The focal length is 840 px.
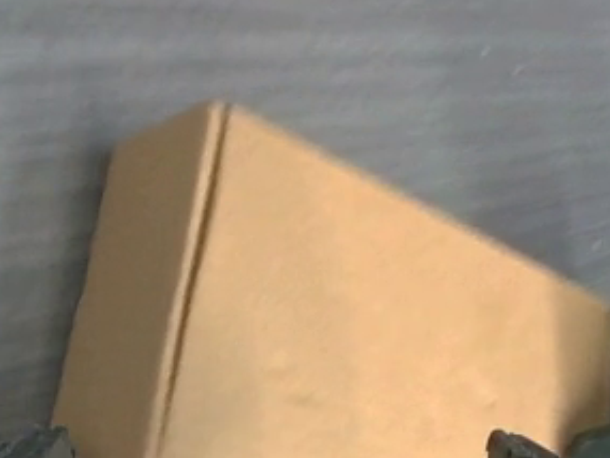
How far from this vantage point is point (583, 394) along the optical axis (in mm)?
285

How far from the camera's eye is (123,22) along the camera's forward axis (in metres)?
0.247

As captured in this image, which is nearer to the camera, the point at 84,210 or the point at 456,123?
the point at 84,210

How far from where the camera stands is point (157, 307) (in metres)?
0.189

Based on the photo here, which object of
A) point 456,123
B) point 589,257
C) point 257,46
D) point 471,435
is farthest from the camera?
point 589,257

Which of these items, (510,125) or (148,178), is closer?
(148,178)

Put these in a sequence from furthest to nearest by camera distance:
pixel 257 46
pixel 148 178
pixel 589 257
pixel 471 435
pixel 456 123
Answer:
pixel 589 257 > pixel 456 123 > pixel 257 46 > pixel 471 435 > pixel 148 178

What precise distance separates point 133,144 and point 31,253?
3.9 cm

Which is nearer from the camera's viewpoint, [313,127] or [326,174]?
[326,174]

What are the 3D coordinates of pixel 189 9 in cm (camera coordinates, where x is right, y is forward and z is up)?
(-3.5, 26.2, 6.5)

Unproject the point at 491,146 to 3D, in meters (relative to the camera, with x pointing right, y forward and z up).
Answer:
(0.076, 0.350, 0.033)

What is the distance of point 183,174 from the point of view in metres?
0.198

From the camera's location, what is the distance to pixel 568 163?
385 millimetres

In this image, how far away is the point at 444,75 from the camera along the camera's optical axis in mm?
336

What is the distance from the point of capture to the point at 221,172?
0.638 ft

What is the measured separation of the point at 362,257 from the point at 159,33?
0.092m

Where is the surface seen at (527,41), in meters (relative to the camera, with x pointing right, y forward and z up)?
(0.095, 0.374, 0.079)

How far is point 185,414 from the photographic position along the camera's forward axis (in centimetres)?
18.2

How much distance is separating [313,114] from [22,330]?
4.89 inches

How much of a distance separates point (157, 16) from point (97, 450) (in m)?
0.130

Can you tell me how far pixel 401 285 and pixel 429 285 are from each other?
0.011m

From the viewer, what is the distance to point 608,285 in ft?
1.300
